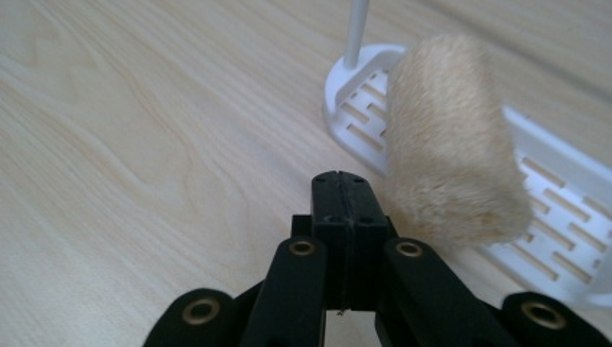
Question: Depth estimate for the surface at column 377, row 62, please.
Answer: 17.5 centimeters

Question: Find the distance between the surface at column 464, row 120 and the camera.
Answer: 11.3 centimeters

Question: depth of the surface at column 387, row 133
Answer: 13.8 centimeters

Question: Pick the nearer of the surface at column 45, row 177 and the surface at column 365, row 255.
Answer: the surface at column 365, row 255

Question: Guess how far the surface at column 33, row 185 is from the lens.
Answer: 15.5 centimeters

Question: distance camera the surface at column 182, row 273
Answer: 13.8 centimeters

